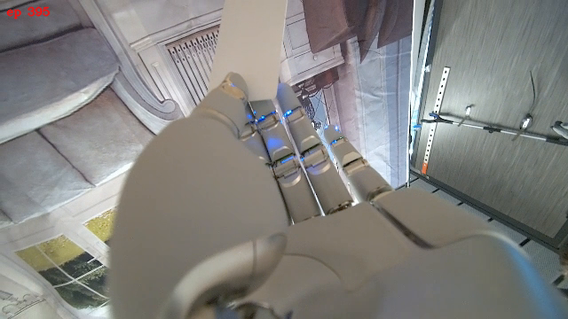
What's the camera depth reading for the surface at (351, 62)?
60.6 cm.
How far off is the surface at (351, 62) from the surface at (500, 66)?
125.3 cm.
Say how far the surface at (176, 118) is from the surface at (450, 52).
181.6 cm.
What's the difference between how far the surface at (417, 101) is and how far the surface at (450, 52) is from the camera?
33.4 cm.
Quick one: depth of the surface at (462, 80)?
137.3 cm.
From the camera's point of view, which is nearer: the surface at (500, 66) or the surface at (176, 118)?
The surface at (176, 118).
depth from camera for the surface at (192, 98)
49.4 cm.
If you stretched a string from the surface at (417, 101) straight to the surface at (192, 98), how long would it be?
190.5 cm.
